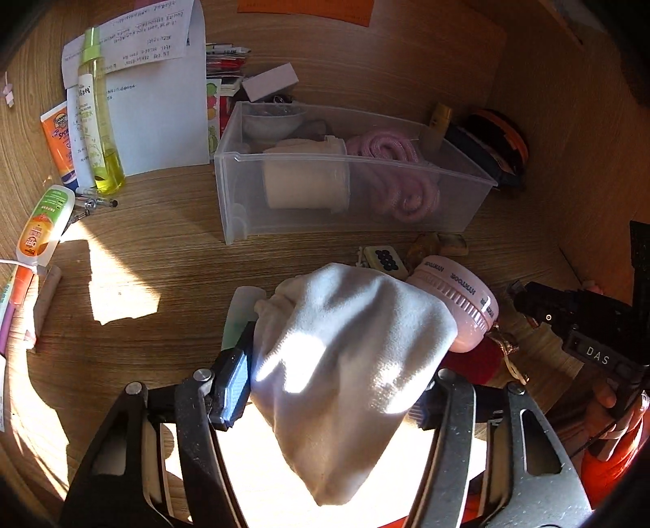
Input: Can you measure the point at 305,179 to the white cloth at 345,341? Tell me briefly.
Output: About 11.9 centimeters, straight-line.
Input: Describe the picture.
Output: A black two-jawed gripper holds a pale grey cloth over a wooden surface cluttered with a clear plastic bin, bottles, tubes and papers.
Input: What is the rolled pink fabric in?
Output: It is in the clear plastic bin.
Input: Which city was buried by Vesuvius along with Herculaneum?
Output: Pompeii was buried along with Herculaneum in AD 79.
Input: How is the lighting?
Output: It is uneven, with bright, overexposed patches of sunlight against darker shadows.
